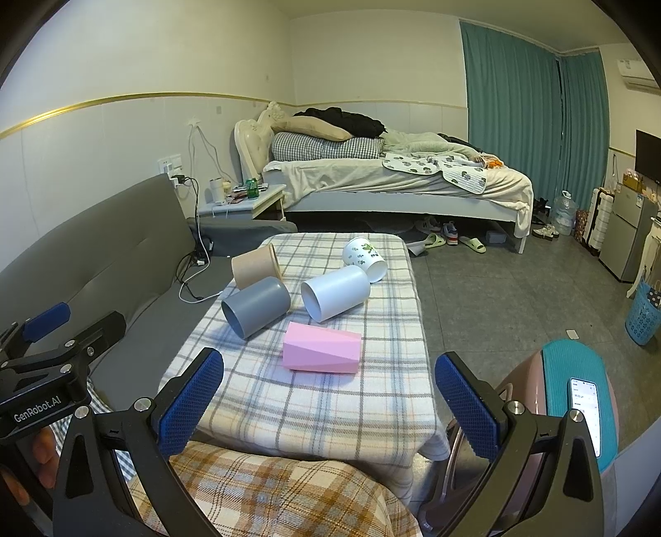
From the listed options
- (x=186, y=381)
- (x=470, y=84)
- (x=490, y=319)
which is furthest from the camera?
(x=470, y=84)

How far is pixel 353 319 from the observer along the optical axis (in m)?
0.417

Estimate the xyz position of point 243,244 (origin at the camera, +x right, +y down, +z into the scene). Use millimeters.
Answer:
(-380, -147, 1072)

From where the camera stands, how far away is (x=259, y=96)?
5.773 feet

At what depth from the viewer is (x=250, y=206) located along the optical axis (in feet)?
4.056

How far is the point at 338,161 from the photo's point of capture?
63.72 inches

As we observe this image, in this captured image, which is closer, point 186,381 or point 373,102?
point 186,381

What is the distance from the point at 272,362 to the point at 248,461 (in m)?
0.162

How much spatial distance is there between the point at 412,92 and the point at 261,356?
10.400 feet

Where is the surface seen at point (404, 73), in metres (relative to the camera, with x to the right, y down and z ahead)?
(0.868, -2.387, 2.168)

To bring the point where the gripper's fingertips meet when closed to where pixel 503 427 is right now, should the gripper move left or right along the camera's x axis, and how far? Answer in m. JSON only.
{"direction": "right", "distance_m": 0.054}

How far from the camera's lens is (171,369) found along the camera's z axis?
13.07 inches

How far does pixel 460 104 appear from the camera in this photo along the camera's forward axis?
222.5cm

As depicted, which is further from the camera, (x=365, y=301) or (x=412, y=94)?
(x=412, y=94)

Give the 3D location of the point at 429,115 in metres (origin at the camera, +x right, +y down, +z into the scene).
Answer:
(1.170, -1.910, 2.399)

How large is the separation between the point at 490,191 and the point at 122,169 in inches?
80.75

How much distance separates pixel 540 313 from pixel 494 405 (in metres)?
1.457

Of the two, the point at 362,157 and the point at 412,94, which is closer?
the point at 362,157

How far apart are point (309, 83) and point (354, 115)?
1369 mm

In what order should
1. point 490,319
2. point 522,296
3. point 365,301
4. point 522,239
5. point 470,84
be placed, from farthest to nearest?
point 470,84
point 522,239
point 522,296
point 490,319
point 365,301

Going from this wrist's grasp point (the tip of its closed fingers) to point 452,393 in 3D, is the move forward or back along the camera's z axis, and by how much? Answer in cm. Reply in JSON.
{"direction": "back", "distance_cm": 4.0}

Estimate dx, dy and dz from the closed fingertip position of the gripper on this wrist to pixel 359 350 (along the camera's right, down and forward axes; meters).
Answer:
(0.034, 0.051, 0.169)

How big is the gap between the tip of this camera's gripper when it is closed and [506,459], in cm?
9.9

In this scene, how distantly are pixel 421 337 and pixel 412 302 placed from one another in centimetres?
8.9

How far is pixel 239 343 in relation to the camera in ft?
1.256

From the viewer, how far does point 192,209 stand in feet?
4.092

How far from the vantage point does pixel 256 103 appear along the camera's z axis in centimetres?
174.2
